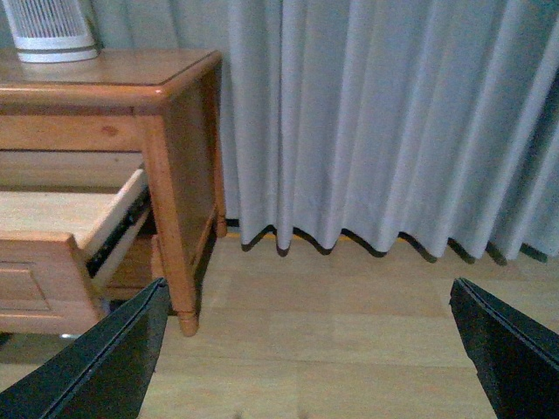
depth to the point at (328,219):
89 cm
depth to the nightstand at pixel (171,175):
50 cm
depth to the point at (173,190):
51 cm
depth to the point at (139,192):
51 cm
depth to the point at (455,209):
87 cm
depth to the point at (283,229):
93 cm
